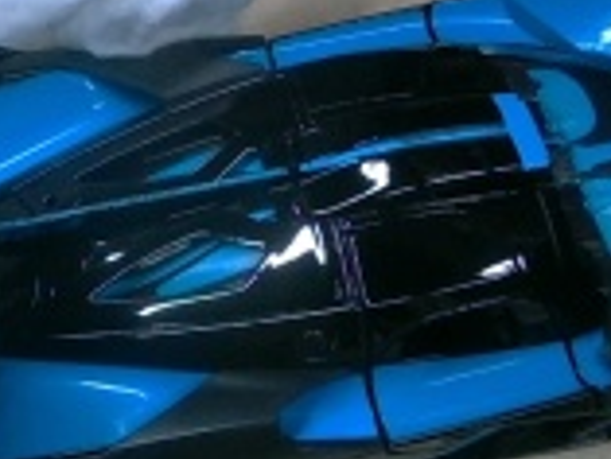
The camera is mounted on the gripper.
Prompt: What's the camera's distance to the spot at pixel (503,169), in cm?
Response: 10.4 centimetres

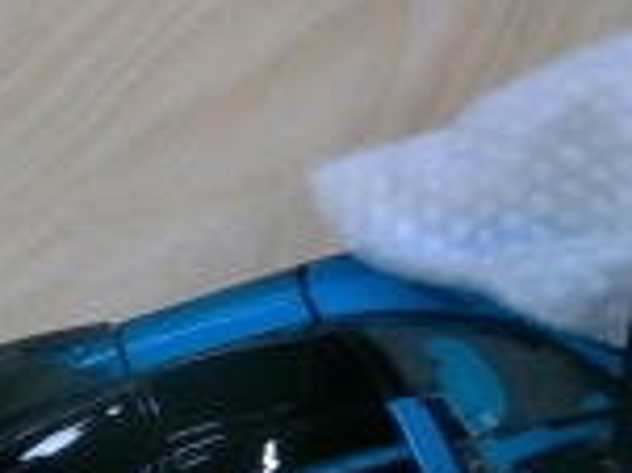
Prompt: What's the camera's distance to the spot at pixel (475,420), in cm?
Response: 10.8 centimetres

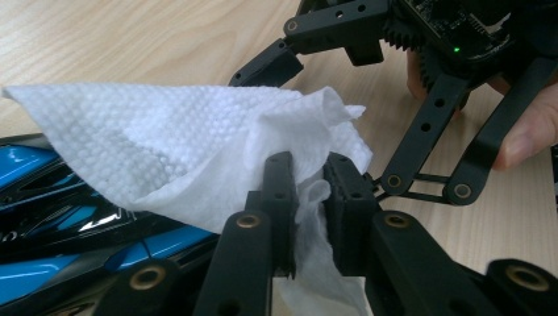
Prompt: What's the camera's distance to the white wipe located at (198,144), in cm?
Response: 9.3 centimetres

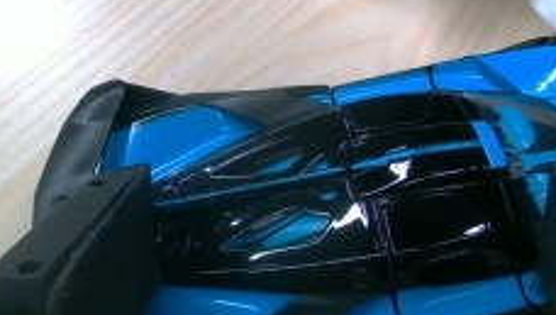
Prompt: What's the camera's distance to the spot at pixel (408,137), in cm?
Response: 10.6 centimetres

